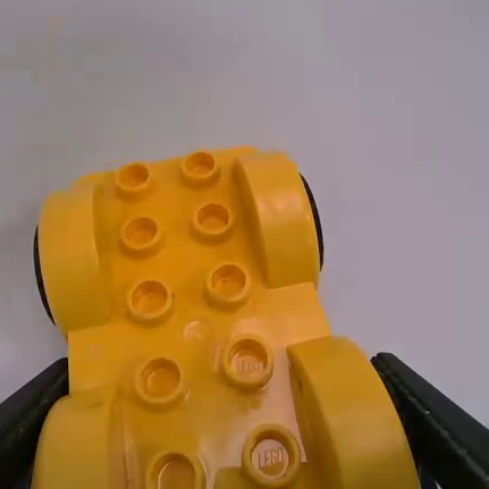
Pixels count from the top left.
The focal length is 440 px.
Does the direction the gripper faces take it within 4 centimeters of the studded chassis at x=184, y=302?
Yes
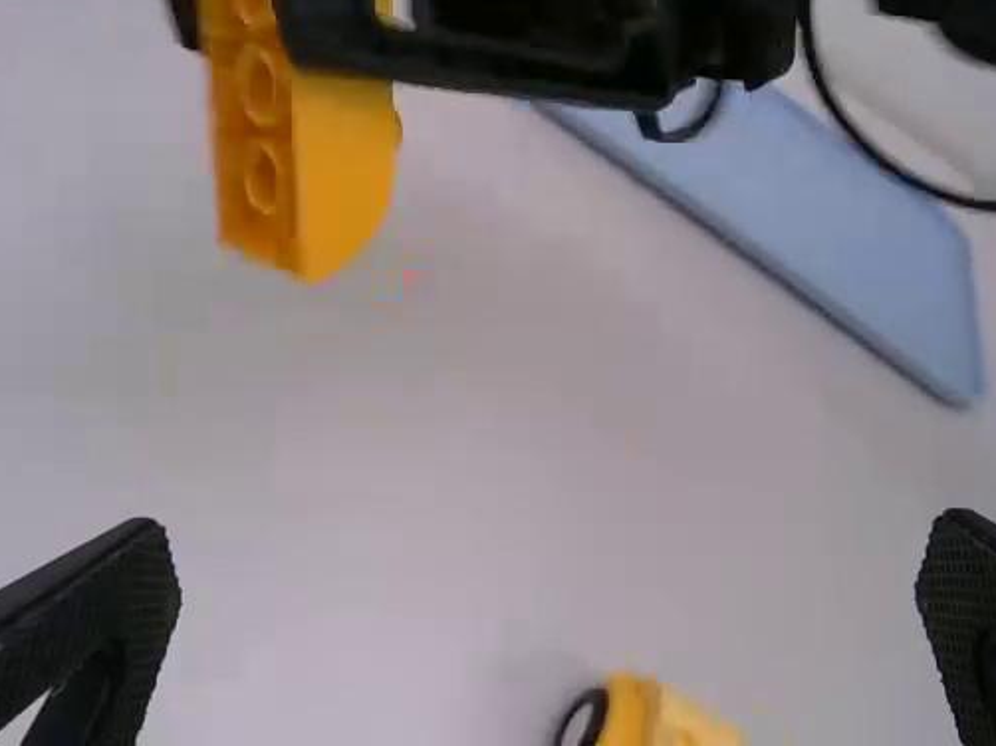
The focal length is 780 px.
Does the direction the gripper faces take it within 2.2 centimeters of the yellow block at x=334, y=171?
No
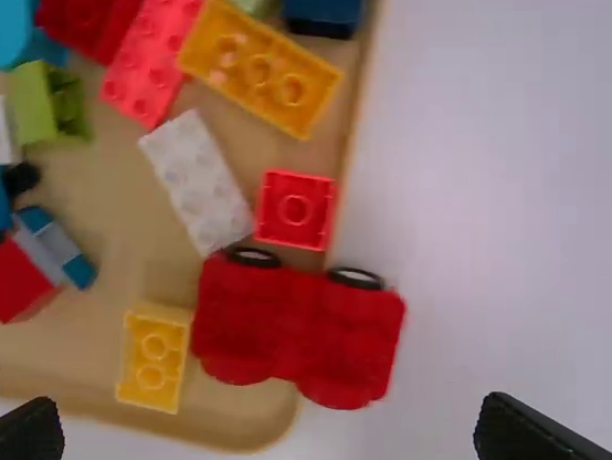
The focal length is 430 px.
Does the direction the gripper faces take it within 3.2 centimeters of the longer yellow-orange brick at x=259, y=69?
No
